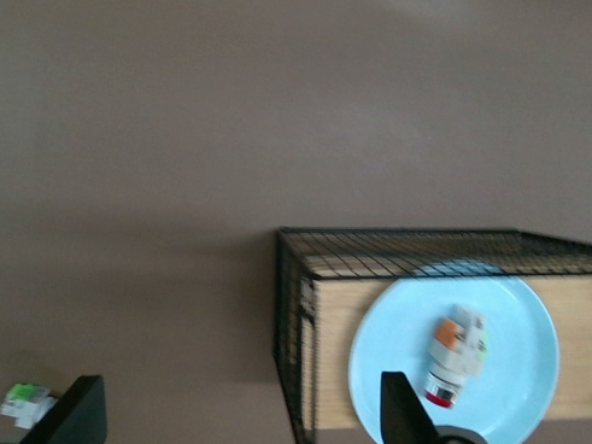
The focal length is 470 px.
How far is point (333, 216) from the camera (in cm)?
55.3
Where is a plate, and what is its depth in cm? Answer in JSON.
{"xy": [503, 402], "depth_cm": 41.9}
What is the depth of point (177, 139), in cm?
52.8
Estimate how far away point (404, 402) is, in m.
0.127
